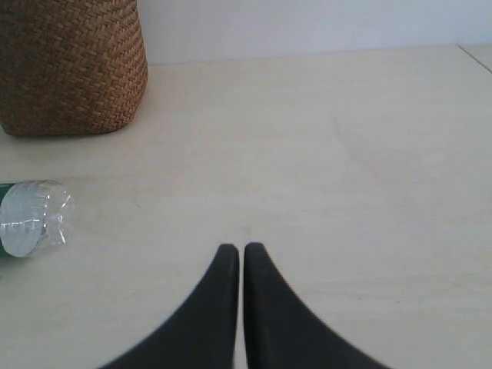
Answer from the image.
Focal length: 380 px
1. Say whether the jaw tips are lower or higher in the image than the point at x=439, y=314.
higher
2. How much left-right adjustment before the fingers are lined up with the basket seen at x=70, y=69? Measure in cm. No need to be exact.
left: 19cm
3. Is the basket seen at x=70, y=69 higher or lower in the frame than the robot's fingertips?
higher
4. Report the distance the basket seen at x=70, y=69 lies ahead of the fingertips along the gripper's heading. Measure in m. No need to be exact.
about 0.33m
